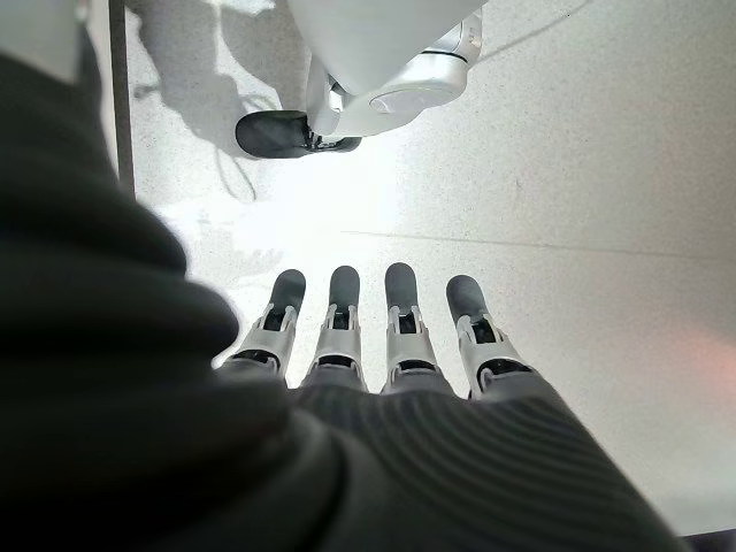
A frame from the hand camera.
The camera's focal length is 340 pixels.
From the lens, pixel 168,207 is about 50.8 cm away.
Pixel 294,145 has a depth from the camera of 49.7 cm.
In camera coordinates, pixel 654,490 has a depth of 88.3 cm.
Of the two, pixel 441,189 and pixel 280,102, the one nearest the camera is pixel 280,102.
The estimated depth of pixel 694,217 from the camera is 63.8 cm.
